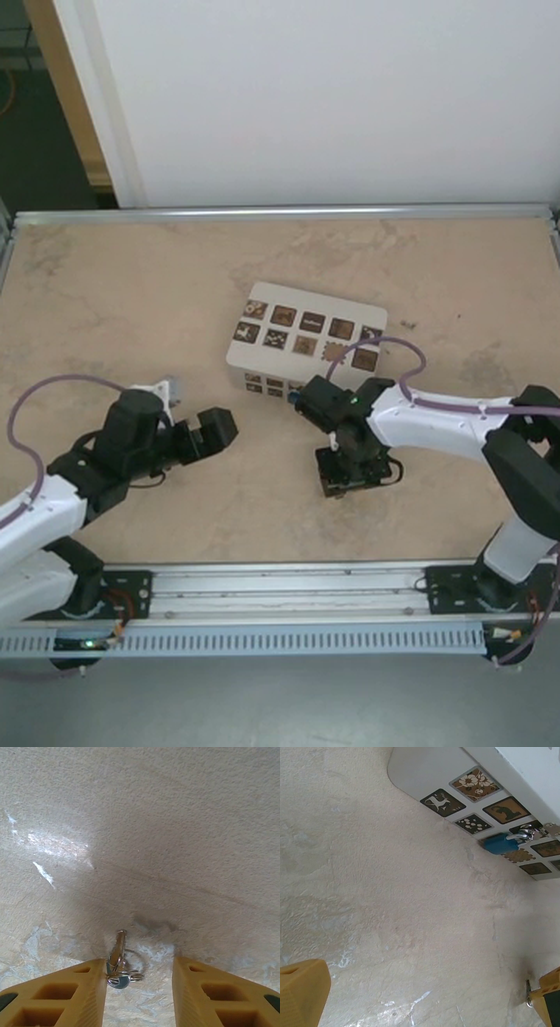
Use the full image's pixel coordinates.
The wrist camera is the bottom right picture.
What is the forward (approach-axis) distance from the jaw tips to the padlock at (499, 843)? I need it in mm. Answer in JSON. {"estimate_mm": 145}
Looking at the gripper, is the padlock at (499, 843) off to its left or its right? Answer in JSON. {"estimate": "right"}
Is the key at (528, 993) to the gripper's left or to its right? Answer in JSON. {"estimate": "right"}
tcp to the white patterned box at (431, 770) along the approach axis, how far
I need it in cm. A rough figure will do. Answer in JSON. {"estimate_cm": 10}
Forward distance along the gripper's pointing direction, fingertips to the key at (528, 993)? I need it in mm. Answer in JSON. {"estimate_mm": 110}
